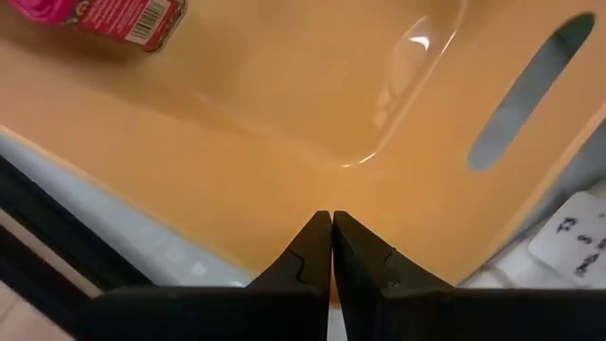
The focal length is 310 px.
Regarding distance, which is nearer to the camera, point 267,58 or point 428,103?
point 428,103

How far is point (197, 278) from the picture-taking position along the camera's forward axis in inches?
9.40

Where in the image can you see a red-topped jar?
[104, 13]

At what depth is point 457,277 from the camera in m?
0.097

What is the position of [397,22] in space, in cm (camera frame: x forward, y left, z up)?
(18.2, -5.5, 9.0)

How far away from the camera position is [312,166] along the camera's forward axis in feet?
0.637

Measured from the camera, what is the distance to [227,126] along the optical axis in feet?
0.610

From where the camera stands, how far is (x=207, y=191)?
12.1cm

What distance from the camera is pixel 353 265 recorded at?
0.243 feet

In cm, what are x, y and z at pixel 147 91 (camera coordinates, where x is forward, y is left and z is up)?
(17.0, 8.8, 4.5)

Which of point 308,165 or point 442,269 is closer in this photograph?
point 442,269

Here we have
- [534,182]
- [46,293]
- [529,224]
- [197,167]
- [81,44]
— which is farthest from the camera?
[46,293]

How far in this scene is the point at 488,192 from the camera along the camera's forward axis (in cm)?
10.3

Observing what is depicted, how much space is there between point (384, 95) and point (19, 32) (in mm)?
190

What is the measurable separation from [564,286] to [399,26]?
7.44 inches

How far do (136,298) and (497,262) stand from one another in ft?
0.763

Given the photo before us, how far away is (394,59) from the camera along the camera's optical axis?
18.6cm

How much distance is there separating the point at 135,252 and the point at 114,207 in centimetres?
3.9
